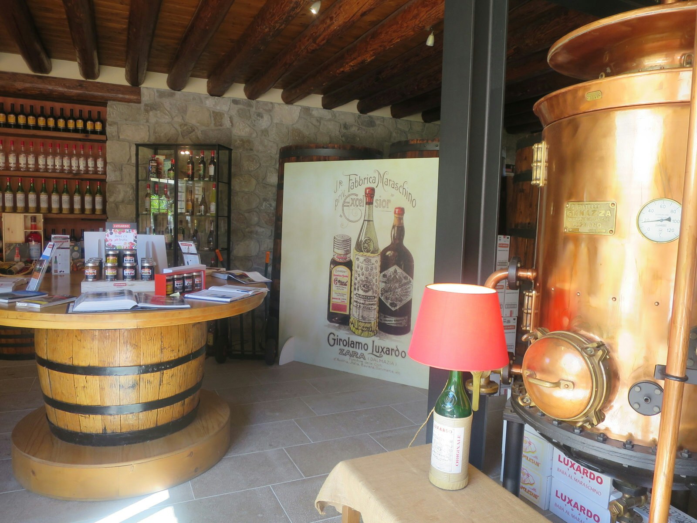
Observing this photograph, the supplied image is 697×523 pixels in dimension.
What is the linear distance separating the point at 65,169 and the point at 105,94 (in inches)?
34.8

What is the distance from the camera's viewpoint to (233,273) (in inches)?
123

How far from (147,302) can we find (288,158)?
108 inches

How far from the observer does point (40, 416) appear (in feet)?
8.46

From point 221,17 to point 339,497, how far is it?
321 centimetres

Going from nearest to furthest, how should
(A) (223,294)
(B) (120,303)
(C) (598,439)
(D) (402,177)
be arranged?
(C) (598,439) < (B) (120,303) < (A) (223,294) < (D) (402,177)

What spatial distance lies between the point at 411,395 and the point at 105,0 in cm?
372

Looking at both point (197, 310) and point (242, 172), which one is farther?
point (242, 172)

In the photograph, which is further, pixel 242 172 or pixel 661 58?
pixel 242 172

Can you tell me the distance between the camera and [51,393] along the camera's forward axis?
225 centimetres

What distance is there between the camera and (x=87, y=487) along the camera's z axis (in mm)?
2150

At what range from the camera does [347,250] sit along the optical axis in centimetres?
416

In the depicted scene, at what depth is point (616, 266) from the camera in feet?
3.79

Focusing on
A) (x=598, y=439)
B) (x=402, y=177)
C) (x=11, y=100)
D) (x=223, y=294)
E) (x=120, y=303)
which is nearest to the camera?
(x=598, y=439)

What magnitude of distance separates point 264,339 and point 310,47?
8.84ft

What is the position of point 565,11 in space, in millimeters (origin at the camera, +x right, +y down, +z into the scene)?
(1503, -1727, 3305)

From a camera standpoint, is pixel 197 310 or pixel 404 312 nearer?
pixel 197 310

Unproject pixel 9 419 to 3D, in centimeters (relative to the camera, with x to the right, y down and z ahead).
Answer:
(-213, 99, 300)

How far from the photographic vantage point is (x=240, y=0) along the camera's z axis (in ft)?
11.3

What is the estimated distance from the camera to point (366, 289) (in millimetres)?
4070

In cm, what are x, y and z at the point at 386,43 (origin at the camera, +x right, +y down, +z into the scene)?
(30, -172, 377)

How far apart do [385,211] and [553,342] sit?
9.33 feet

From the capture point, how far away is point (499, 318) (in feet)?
4.16
